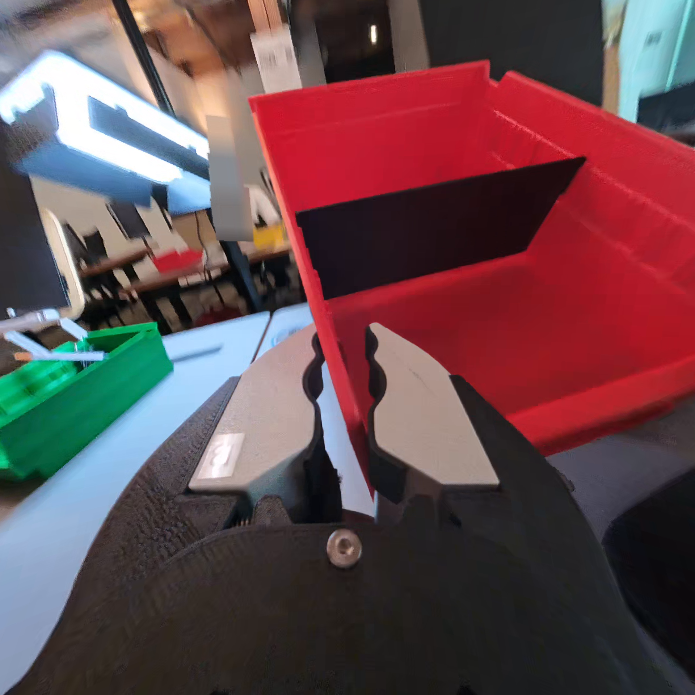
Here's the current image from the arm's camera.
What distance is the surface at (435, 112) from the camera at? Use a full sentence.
Measured from the camera, the surface at (435, 112) is 264 mm away.
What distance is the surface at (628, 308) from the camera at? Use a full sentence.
Measured from the camera, the surface at (628, 308) is 188 mm away.
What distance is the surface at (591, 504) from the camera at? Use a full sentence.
Measured from the camera, the surface at (591, 504) is 245 mm away.
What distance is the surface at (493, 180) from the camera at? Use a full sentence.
Measured from the camera, the surface at (493, 180) is 189 mm away.
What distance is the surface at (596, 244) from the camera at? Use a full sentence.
Measured from the camera, the surface at (596, 244) is 198 mm away.
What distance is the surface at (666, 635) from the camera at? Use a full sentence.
Measured from the camera, the surface at (666, 635) is 168 mm away.
